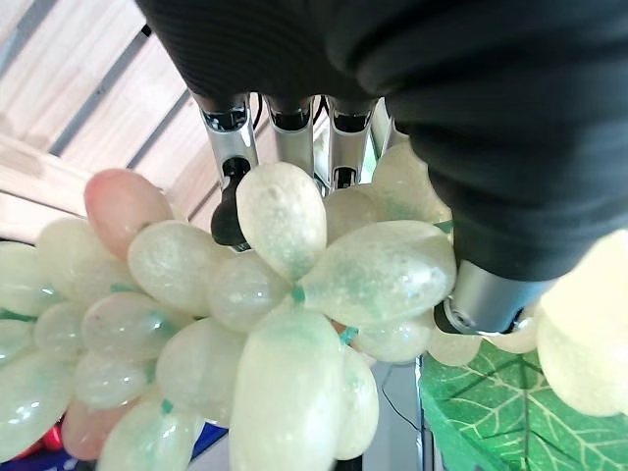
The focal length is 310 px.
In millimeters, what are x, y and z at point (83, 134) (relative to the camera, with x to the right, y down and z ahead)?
(-251, -128, 327)

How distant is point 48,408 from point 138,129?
35.1 cm

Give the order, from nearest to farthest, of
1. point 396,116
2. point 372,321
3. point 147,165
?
point 396,116 → point 372,321 → point 147,165

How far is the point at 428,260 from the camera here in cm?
7.9

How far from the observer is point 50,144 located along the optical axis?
31.3 centimetres

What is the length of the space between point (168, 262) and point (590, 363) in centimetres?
13.4

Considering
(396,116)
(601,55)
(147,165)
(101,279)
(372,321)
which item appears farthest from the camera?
(147,165)

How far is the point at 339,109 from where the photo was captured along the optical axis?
0.128m

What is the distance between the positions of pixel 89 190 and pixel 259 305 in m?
0.075

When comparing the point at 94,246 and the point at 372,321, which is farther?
the point at 94,246

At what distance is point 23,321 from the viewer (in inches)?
4.39

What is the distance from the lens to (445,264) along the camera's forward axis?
0.079 metres

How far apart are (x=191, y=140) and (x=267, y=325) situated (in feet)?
1.378

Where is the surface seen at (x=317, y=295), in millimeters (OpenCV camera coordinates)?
(-1, 11, 86)

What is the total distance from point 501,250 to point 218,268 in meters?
0.078

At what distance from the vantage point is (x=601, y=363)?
91 mm

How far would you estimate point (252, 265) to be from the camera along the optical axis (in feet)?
0.300

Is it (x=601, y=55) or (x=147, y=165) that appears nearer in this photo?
(x=601, y=55)

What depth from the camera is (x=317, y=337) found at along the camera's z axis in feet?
0.271

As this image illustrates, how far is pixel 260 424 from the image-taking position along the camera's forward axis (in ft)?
0.244

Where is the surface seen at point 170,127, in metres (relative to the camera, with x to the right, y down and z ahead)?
(-0.191, -0.163, 0.392)

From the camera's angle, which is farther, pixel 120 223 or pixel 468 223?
pixel 120 223

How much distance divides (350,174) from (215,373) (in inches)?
4.64
